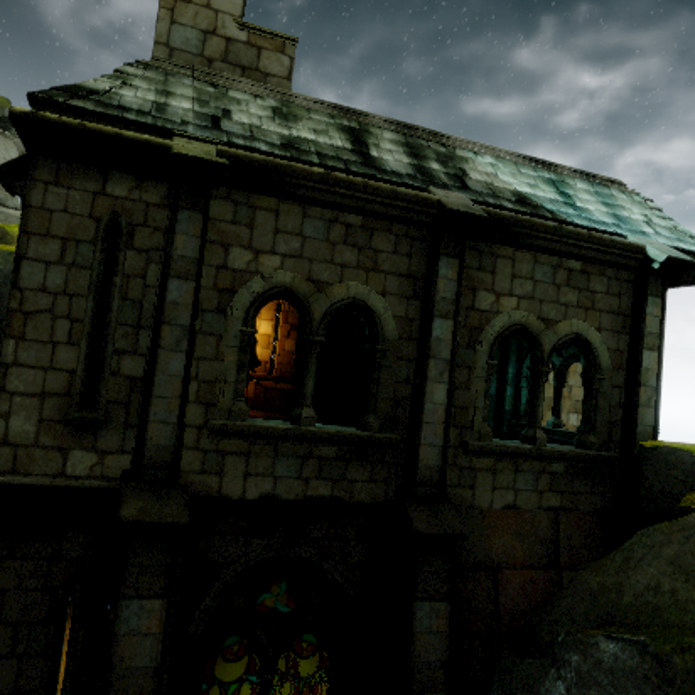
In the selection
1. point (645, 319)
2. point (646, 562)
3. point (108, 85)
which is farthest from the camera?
point (645, 319)

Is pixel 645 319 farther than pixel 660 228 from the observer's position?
No

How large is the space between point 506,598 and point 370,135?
289 inches

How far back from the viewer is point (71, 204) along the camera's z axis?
6186 mm

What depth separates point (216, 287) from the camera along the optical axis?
6.76 metres

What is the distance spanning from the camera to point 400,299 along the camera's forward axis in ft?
25.6

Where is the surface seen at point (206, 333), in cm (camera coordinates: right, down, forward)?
(-182, -20, 672)

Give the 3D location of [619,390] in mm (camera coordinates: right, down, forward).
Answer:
(4383, 667, 9404)

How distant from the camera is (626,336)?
9.46 meters

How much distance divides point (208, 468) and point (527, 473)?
488 cm

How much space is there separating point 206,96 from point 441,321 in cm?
473

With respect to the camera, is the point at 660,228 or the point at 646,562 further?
the point at 660,228

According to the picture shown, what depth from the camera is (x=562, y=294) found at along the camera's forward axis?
8.94 m

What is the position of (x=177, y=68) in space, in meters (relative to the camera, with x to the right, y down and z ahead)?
(-2.61, -4.29, 7.86)

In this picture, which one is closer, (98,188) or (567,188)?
(98,188)

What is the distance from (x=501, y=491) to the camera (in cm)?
850

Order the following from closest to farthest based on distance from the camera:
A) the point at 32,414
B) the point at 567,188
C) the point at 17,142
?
the point at 32,414 < the point at 567,188 < the point at 17,142

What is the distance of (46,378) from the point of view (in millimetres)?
6104

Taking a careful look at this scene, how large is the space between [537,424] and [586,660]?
3.22 metres

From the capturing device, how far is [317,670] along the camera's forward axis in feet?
42.6

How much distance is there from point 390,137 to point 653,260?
4658mm

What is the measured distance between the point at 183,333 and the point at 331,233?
7.97 feet

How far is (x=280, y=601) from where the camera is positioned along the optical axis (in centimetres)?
1628
